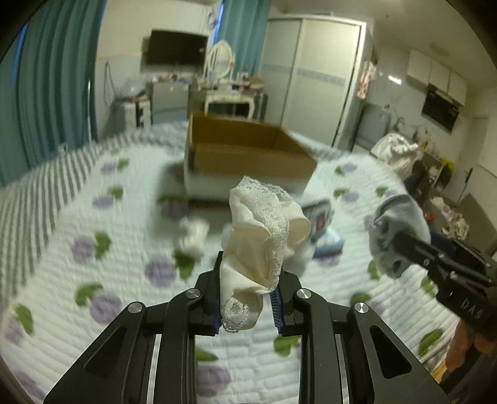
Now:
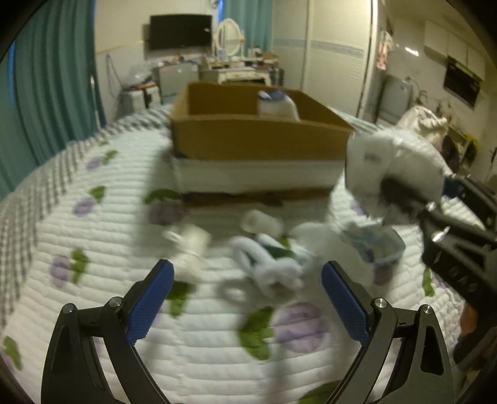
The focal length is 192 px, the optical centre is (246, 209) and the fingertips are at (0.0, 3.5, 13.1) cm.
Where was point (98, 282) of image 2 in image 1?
[120, 258]
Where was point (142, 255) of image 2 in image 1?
[157, 238]
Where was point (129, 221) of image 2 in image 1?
[145, 214]
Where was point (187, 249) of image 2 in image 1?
[194, 235]
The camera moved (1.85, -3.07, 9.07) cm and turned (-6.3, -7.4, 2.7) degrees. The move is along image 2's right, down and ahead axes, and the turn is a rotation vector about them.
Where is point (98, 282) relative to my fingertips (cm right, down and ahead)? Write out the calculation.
Same point in image 1: (120, 258)
Lens distortion: too large to triangulate
Estimated depth ≈ 14.7 cm
Right of the camera ≈ -15.7 cm
Down from the camera ≈ 7.8 cm
Offset = (right, down, depth) − fingertips = (-15.7, 7.8, 14.7) − (0.0, 3.5, 13.1) = (-15.7, 4.3, 1.6) cm
Is that point where the fingertips would close? no
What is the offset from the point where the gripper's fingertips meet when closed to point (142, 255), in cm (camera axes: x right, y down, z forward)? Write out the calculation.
Same point in image 1: (157, 238)
Lens distortion: too large to triangulate
Estimated depth ≈ 17.6 cm
Right of the camera ≈ -11.0 cm
Down from the camera ≈ 4.8 cm
Offset = (right, down, depth) − fingertips = (-11.0, 4.8, 17.6) − (0.0, 3.5, 13.1) = (-11.0, 1.3, 4.5) cm
Is that point where the fingertips would close? no
